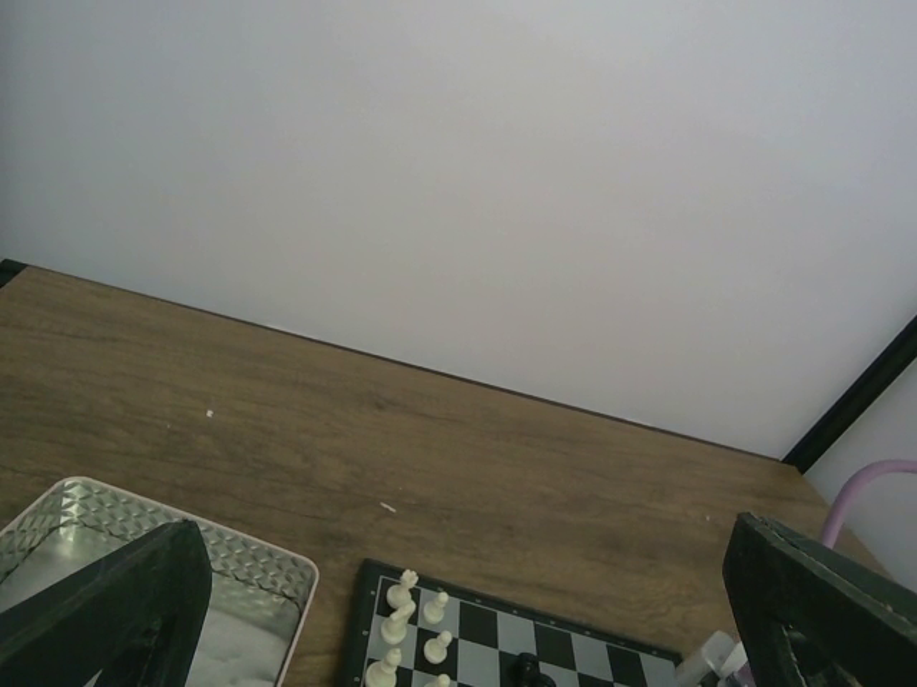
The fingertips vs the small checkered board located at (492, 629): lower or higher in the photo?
higher
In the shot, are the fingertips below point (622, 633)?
no
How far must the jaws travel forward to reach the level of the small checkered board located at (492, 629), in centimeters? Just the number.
21.9
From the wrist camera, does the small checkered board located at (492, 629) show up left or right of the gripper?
right
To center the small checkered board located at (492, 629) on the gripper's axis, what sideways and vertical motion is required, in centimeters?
right by 2.0, then down by 29.5
